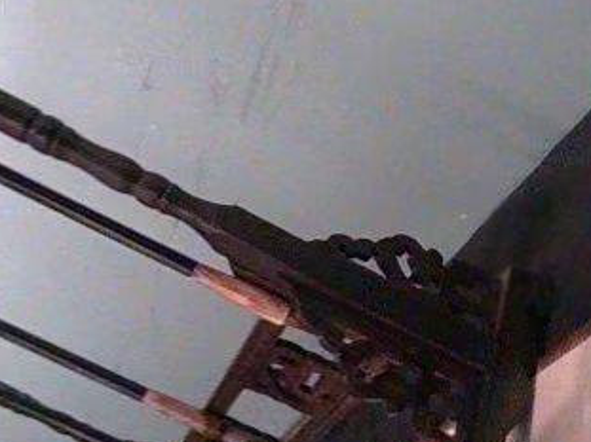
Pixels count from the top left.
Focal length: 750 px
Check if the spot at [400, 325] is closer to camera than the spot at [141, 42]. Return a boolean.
True
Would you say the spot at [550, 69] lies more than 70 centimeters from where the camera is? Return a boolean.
False
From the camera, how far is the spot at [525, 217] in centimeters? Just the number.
39.2
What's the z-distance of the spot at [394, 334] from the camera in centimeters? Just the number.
27.5
